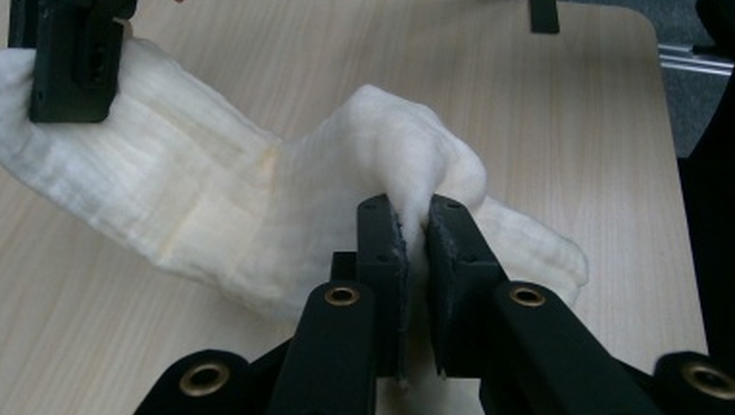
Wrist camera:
Checking: how far is pixel [649, 204] from my camera right now? Use cm. Roughly is fine. 25 cm
Need the closer of the white cloth at [202, 212] and pixel [243, 64] to the camera. The white cloth at [202, 212]
At what distance from the camera does pixel [632, 331] appear? Use cm. Roughly is fine. 22 cm
what depth is pixel [520, 308] at
Use cm. Roughly is fine. 7 cm
